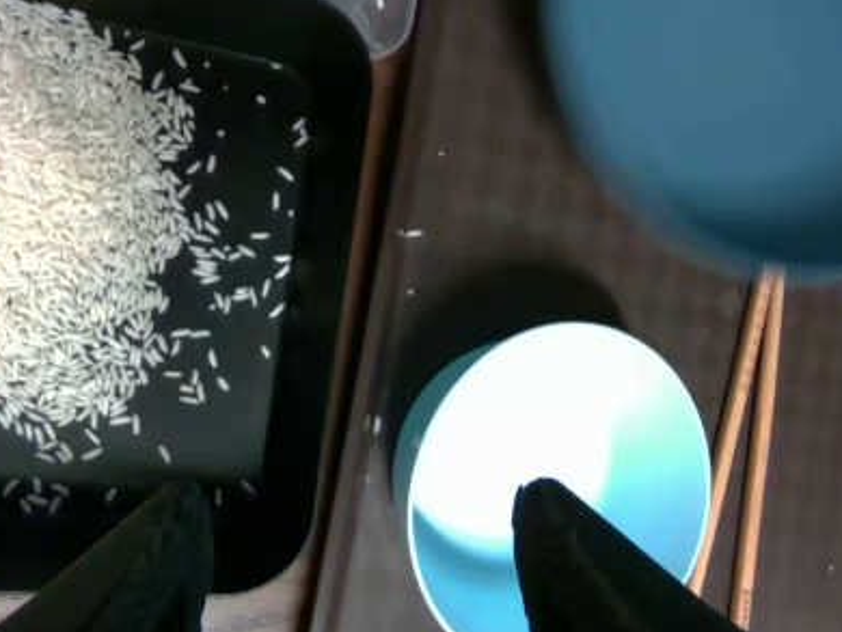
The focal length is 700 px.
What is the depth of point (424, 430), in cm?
23.6
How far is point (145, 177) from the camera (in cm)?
24.2
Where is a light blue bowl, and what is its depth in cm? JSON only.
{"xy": [560, 406], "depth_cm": 28.4}
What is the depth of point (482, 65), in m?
0.283
